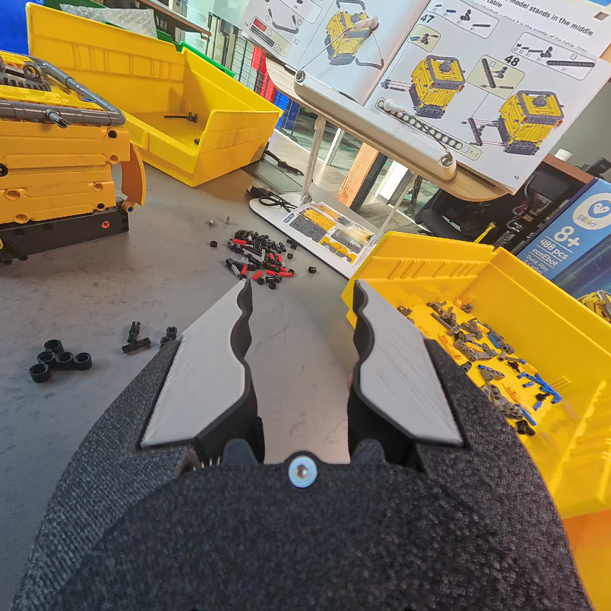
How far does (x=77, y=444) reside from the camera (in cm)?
12.8

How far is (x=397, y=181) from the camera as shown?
3.557 m

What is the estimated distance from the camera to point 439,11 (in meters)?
0.262

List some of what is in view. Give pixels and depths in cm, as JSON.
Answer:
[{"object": "blue cardboard box", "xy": [575, 238], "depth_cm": 35.4}, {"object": "open instruction booklet", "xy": [463, 76], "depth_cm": 26.2}, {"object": "large yellow plastic bin", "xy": [214, 132], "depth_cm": 32.7}, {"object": "white stand", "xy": [373, 132], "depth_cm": 28.6}, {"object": "grey tabletop", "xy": [149, 297], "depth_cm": 20.6}]

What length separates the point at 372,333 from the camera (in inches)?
3.74

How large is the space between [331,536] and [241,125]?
18.40 inches

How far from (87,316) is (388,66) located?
0.373 metres

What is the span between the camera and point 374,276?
0.262 m

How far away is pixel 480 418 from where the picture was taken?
6.6cm

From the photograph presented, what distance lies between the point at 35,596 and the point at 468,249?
399mm

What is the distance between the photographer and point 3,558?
0.321 ft

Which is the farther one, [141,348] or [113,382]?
[141,348]

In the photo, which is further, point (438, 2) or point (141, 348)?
point (438, 2)

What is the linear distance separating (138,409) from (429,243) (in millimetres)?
283

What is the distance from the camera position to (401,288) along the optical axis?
30.5cm

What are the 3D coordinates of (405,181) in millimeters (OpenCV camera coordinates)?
(1431, -1778, 3676)

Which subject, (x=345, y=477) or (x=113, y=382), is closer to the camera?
(x=345, y=477)

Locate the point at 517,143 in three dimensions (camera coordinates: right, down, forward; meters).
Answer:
(0.209, -0.159, 0.253)
